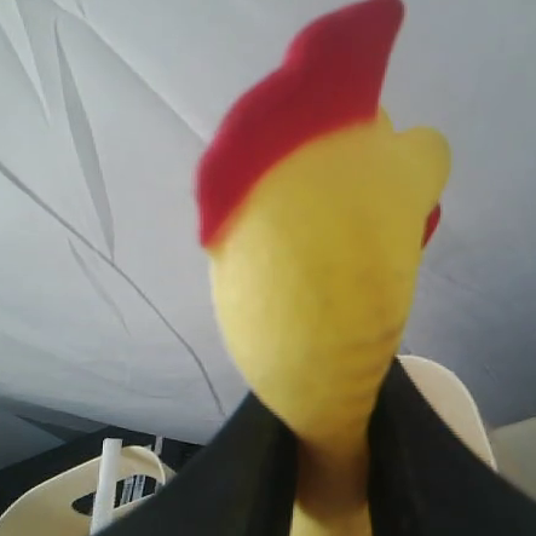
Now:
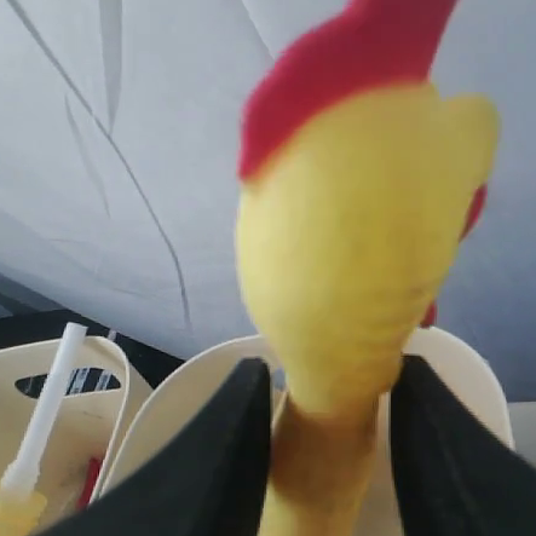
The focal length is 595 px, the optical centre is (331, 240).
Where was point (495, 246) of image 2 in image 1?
[474, 281]
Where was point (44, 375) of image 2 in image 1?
[94, 492]
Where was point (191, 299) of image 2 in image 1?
[219, 391]
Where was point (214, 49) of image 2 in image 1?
[183, 175]
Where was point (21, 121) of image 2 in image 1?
[36, 270]
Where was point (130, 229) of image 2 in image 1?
[149, 340]
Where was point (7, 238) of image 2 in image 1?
[44, 373]
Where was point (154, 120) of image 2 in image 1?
[147, 243]
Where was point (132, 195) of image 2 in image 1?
[144, 310]
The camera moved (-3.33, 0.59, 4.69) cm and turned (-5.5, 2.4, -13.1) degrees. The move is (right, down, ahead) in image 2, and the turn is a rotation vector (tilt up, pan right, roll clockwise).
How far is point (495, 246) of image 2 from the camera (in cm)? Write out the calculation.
Match in image 1: (474, 281)
Lens distortion: small
With the camera's turn undone = (474, 281) rotated by (5.5, -2.4, 13.1) degrees = (441, 252)
Parallax in x = 441 - 495 = -54 px
Pixels from centre = 441 - 331 = 110 px
Depth = (focal length * move right - pixels from centre * move ahead) / parallax = (595 * (-3.33) - 110 * 4.69) / (-54) = (-1981.35 - 515.9) / (-54) = -2497.25 / (-54) = 46.2 cm
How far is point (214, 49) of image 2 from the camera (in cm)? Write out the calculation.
Match in image 1: (183, 175)
Lens distortion: small
With the camera's turn undone = (183, 175) rotated by (5.5, -2.4, 13.1) degrees = (179, 80)
Parallax in x = 179 - 214 = -35 px
Pixels from centre = 179 - 331 = -152 px
Depth = (focal length * move right - pixels from centre * move ahead) / parallax = (595 * (-3.33) - (-152) * 4.69) / (-35) = (-1981.35 - (-712.88)) / (-35) = -1268.47 / (-35) = 36.2 cm
